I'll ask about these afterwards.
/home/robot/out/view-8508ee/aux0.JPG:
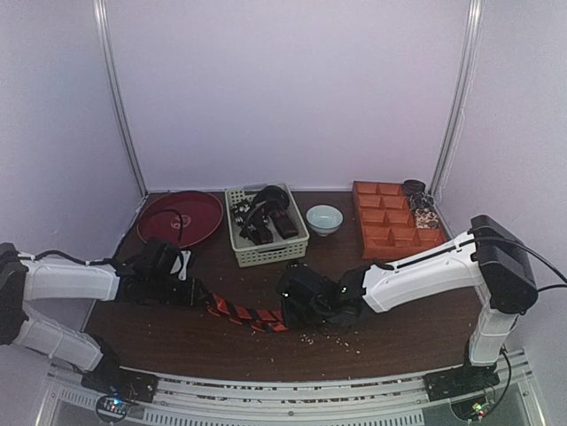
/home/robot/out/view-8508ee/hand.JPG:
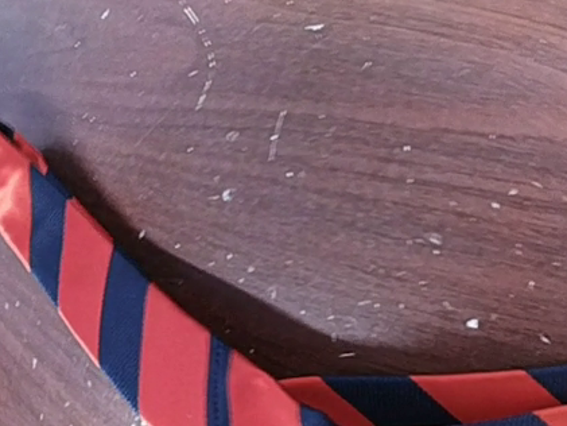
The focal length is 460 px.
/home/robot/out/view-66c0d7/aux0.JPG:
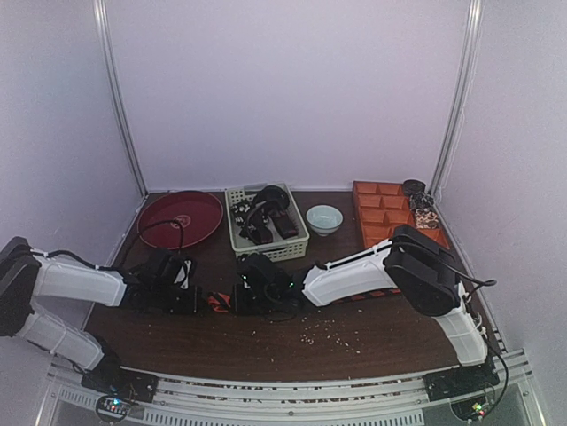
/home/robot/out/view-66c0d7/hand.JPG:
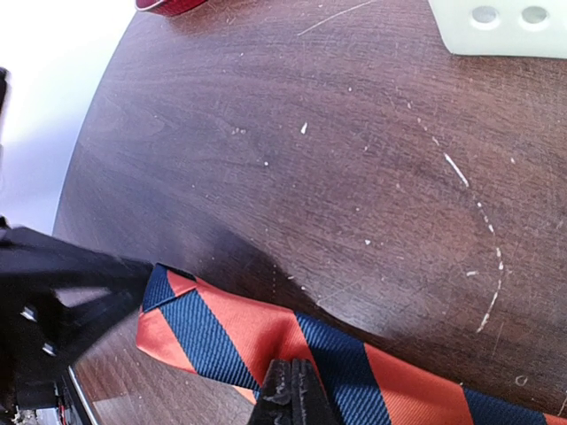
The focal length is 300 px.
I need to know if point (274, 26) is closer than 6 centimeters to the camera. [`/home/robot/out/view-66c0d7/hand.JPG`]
no
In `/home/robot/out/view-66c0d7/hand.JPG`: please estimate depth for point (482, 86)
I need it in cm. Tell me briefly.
The distance between the lens and point (482, 86) is 7.9 centimeters.
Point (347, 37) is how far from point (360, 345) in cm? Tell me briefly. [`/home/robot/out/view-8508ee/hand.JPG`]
The actual distance between point (360, 345) and point (347, 37) is close to 10.5 centimeters.
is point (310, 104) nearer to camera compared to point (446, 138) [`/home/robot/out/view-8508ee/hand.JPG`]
no
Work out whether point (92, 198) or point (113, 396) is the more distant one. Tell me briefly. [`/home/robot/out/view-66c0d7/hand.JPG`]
Of point (92, 198) and point (113, 396), the more remote from the camera is point (92, 198).
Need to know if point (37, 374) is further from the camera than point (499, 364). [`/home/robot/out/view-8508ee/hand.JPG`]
yes
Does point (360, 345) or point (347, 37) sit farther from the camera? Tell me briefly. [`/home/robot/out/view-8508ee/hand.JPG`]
Measured from the camera, the farther of point (360, 345) and point (347, 37) is point (347, 37).
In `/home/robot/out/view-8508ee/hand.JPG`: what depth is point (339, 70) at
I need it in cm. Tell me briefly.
The range from the camera to point (339, 70) is 15.3 centimeters.
